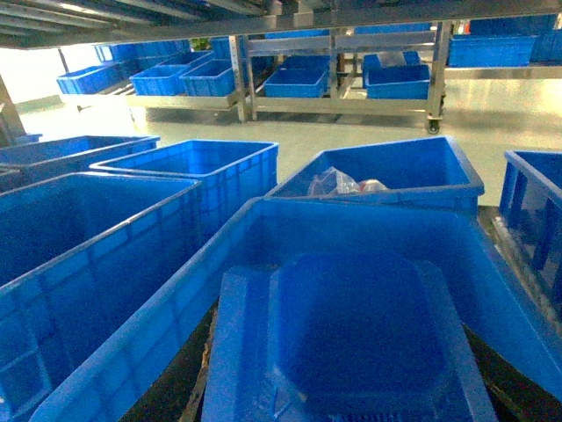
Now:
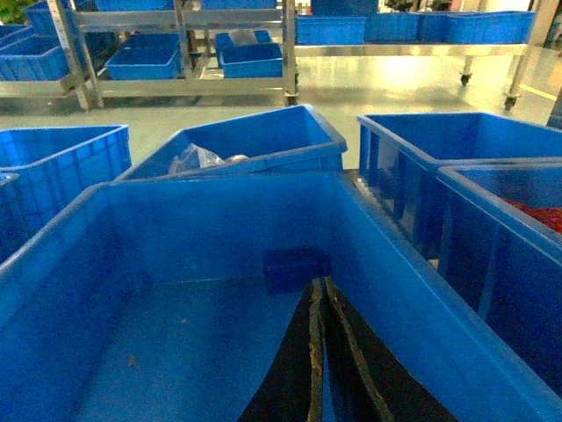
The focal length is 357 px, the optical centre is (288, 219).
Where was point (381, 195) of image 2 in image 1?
[521, 239]
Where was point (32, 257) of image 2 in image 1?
[214, 251]
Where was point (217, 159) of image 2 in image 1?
[352, 183]
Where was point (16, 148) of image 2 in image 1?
[194, 155]
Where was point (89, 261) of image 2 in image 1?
[244, 259]
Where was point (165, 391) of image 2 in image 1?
hidden
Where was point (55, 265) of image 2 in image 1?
[225, 259]
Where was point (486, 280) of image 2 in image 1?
out of view
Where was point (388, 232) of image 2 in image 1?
[513, 285]
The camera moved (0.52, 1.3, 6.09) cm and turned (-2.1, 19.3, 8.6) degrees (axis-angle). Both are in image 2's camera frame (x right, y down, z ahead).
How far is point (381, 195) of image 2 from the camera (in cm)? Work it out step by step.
Same point in image 1: (521, 239)
Lens distortion: small
Without the rotation = (521, 239) rotated by (2.1, -19.3, -8.6) degrees = (376, 202)
Shift in y = 202 - 195 = 7 px, too small to triangulate
Depth ≈ 78.0 cm
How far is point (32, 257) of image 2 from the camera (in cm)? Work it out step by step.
Same point in image 1: (214, 251)
Lens distortion: small
Without the rotation = (214, 251) rotated by (2.1, -19.3, -8.6) degrees = (80, 263)
Shift in x = 80 - 32 = 48 px
Pixels from centre = 80 - 288 = -208 px
Depth = (focal length × move right - pixels from centre × move ahead) / shift = (357 × 0.52 - (-208) × 6.09) / 48 = (185.64 - (-1266.72)) / 48 = 1452.36 / 48 = 30.3 cm
